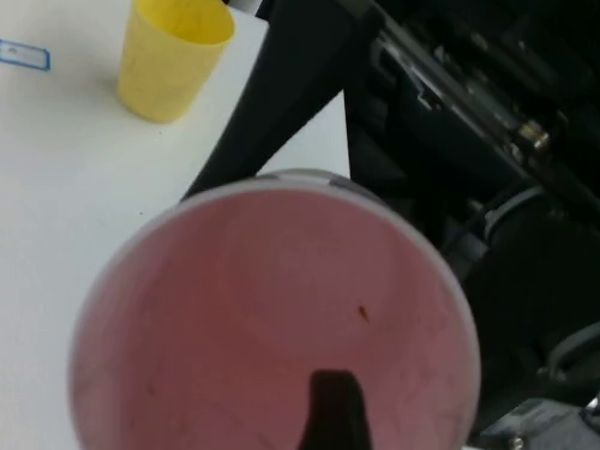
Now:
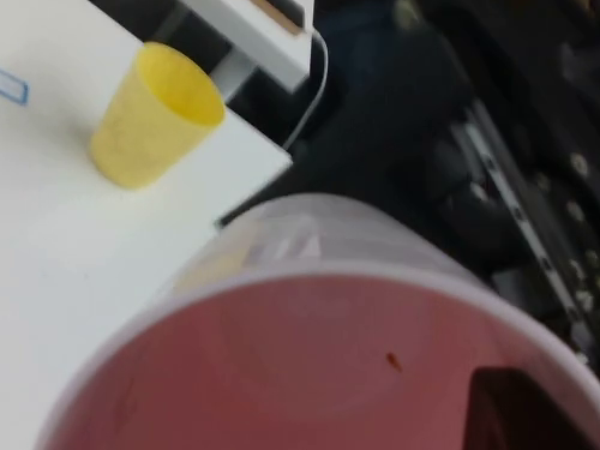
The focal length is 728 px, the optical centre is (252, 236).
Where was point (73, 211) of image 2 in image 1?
[116, 160]
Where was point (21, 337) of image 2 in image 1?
[87, 292]
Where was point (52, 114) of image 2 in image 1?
[77, 71]
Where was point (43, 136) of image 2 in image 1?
[72, 95]
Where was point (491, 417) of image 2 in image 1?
on the gripper
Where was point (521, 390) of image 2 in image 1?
on the gripper
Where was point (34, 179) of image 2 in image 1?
[71, 140]
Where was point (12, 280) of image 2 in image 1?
[69, 241]
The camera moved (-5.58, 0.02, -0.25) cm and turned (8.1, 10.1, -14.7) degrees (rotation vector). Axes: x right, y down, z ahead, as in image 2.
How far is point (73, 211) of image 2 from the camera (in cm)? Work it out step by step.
Match in image 1: (116, 160)
Lens distortion: small
Corrected for the turn = (116, 160) rotated by (-8.1, -10.1, 14.7) degrees = (-8, 211)
Shift in x = -8 - 73 = -81 px
Pixels from centre = -8 - 252 = -260 px
Depth = (focal length · move right - pixels from centre · move ahead) / shift = (728 · (-5.58) - (-260) · (-0.25)) / (-81) = (-4062.24 - 65) / (-81) = -4127.24 / (-81) = 51.0 cm
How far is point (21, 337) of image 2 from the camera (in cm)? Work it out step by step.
Match in image 1: (87, 292)
Lens distortion: small
Corrected for the turn = (87, 292) rotated by (-8.1, -10.1, 14.7) degrees = (-82, 338)
Shift in x = -82 - 21 = -103 px
Pixels from centre = -82 - 252 = -334 px
Depth = (focal length · move right - pixels from centre · move ahead) / shift = (728 · (-5.58) - (-334) · (-0.25)) / (-103) = (-4062.24 - 83.5) / (-103) = -4145.74 / (-103) = 40.2 cm
